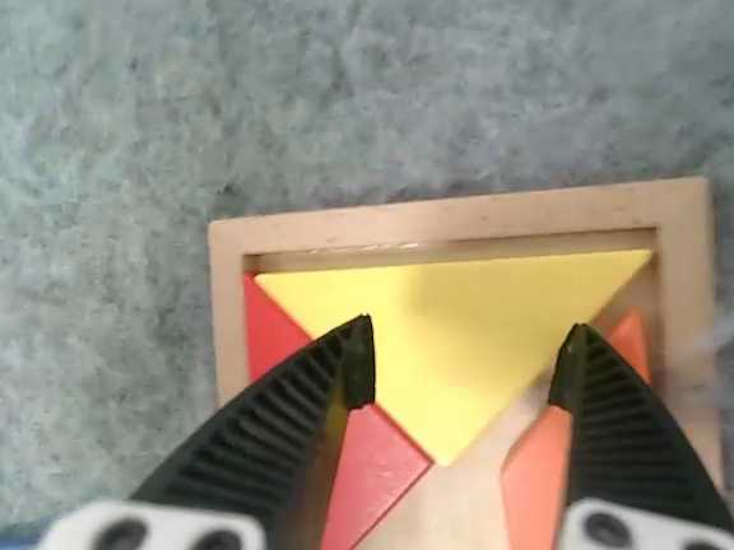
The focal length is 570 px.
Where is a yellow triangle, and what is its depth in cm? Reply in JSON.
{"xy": [465, 330], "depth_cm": 13.5}
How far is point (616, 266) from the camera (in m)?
0.125
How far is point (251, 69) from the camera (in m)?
0.161
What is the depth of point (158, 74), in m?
0.170
